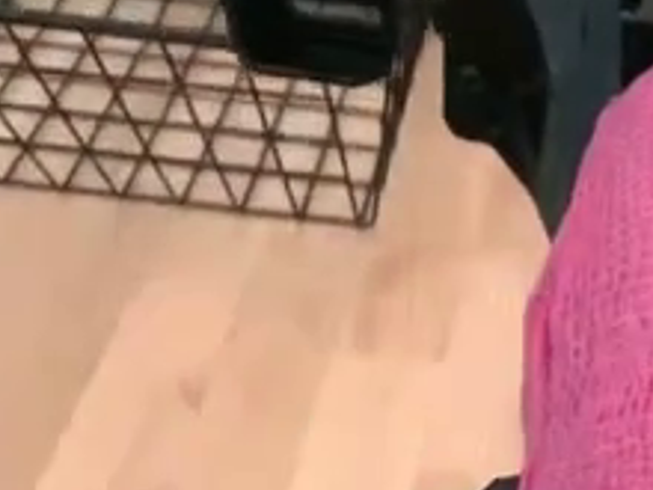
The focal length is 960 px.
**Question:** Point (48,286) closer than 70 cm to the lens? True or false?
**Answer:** True.

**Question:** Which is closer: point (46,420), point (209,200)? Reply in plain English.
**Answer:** Weighing point (46,420) against point (209,200) for camera distance, the nearer is point (46,420).

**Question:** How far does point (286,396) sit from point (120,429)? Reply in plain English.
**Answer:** Point (120,429) and point (286,396) are 6.4 cm apart.

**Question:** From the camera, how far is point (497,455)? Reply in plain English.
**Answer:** The camera is separated from point (497,455) by 36.4 cm.

